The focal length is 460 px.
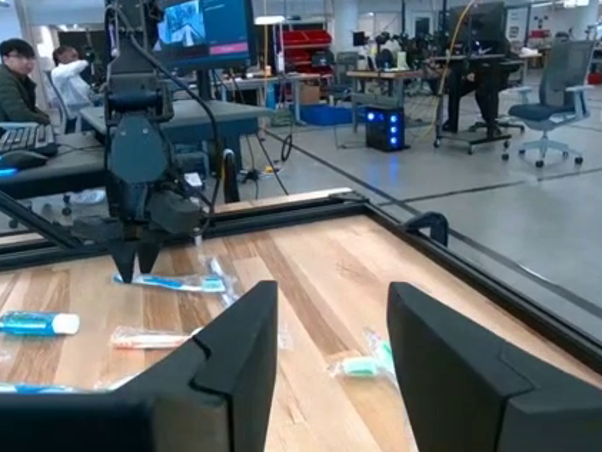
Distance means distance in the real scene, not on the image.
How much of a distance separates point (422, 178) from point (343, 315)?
3.71m

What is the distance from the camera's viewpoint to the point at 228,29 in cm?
105.3

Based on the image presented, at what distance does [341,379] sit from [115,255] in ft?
1.15

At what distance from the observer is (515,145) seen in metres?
4.91

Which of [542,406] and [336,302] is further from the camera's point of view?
[336,302]

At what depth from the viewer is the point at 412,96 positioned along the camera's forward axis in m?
5.72

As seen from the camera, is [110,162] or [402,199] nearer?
[110,162]

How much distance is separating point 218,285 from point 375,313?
0.21m

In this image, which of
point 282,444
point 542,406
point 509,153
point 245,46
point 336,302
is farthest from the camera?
point 509,153

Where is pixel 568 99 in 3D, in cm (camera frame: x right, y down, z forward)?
(238.2, -112.8, 415.8)

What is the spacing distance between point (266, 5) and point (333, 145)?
5.858 feet

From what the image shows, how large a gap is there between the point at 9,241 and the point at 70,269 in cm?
17.0

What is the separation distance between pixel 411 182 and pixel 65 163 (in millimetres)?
3289

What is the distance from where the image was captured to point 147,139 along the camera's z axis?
0.52 metres

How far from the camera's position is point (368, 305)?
1.855 feet

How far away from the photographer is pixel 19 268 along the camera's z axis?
0.70 m

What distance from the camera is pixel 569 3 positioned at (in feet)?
17.19

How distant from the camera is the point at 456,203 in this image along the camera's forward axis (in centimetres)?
348.8

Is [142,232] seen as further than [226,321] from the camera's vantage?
Yes

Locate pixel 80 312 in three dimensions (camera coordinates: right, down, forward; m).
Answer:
(-0.277, 0.109, 0.575)

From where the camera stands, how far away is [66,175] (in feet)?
3.46

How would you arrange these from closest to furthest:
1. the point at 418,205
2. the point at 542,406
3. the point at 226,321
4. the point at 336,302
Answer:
the point at 542,406 < the point at 226,321 < the point at 336,302 < the point at 418,205

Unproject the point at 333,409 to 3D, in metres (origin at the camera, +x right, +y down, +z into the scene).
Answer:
(0.028, 0.159, 0.404)
